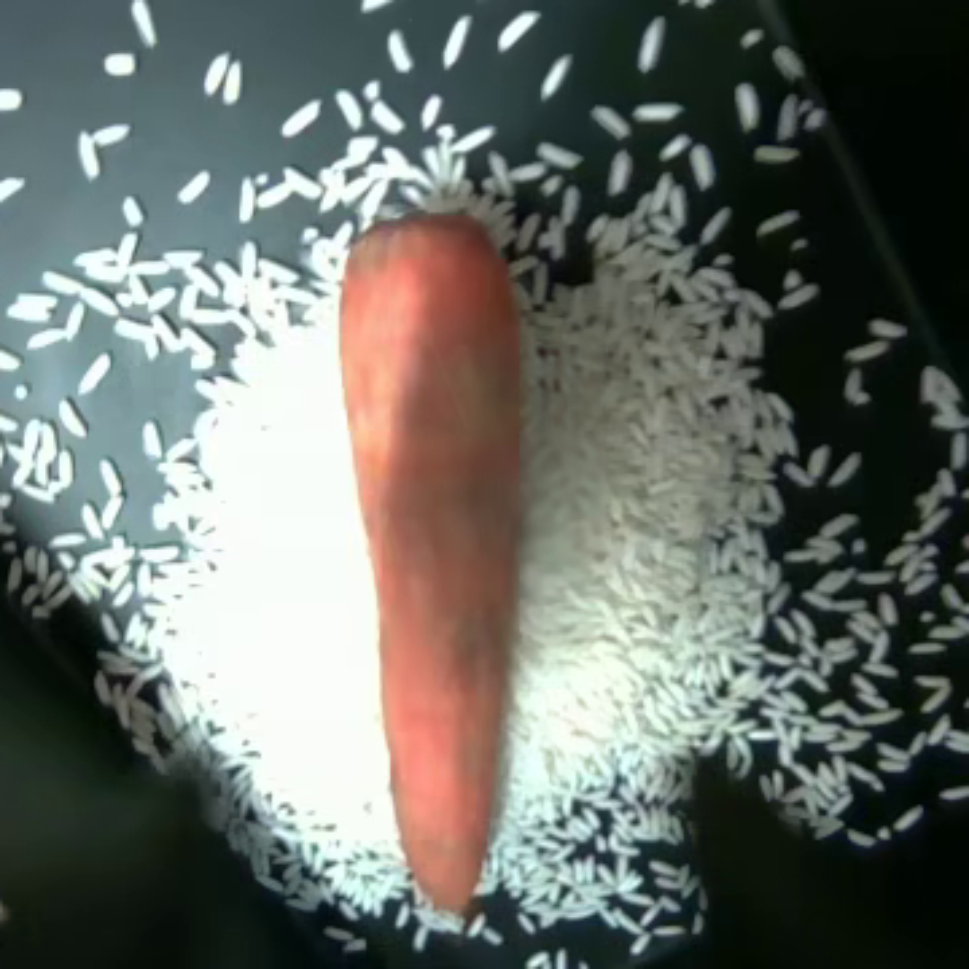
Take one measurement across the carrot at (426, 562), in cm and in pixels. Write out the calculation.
Physical size: about 2.4 cm
Edges: (372, 562), (515, 562)
Size in the image = 515 - 372 = 143 px
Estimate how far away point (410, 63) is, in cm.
13.7
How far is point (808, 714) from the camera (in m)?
0.175
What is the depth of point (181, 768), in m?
0.177
